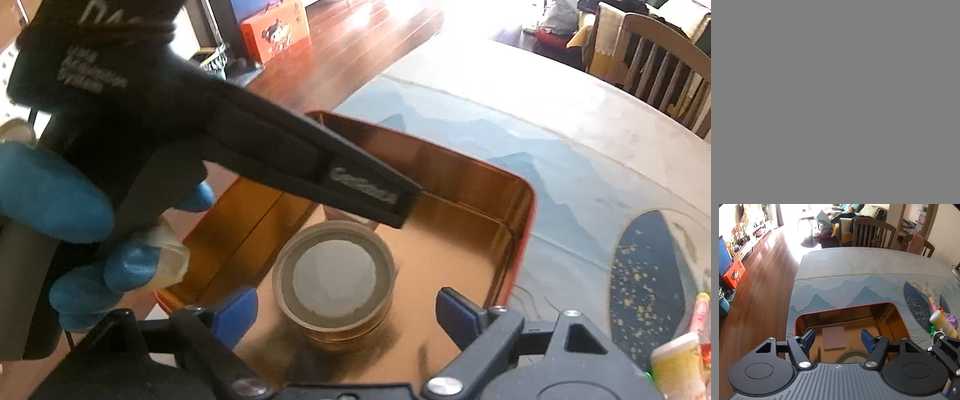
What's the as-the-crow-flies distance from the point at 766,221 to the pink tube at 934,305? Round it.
4.3 m.

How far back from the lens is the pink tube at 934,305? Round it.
0.3 m.

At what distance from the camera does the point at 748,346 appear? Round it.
0.8 m.

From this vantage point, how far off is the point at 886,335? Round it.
0.2 m.

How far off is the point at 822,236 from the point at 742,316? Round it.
2.0 m.

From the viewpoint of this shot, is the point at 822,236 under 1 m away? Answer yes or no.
No.

